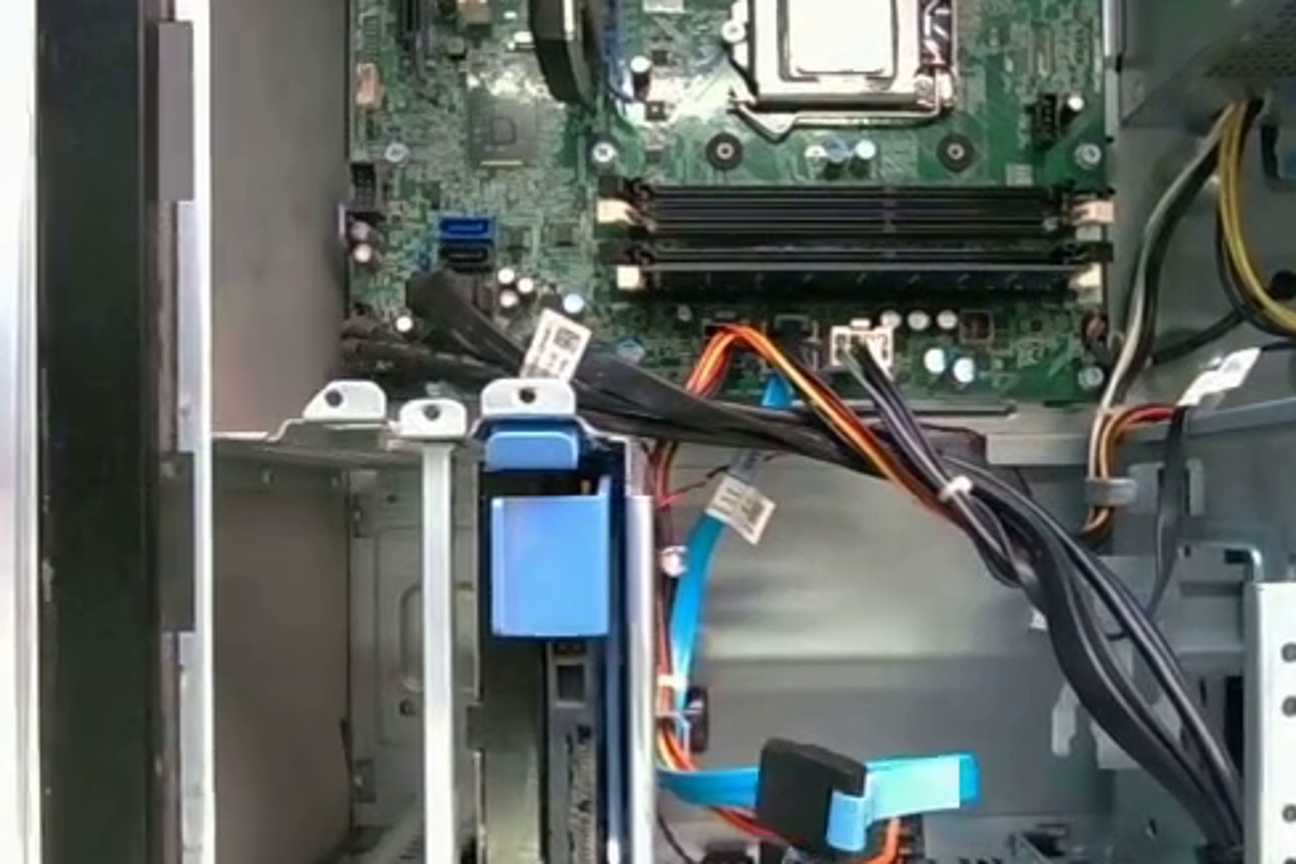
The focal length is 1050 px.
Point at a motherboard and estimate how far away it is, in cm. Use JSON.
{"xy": [671, 99], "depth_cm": 33.8}
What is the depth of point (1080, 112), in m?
0.341
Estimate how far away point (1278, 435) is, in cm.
24.4
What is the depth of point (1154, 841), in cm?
32.1
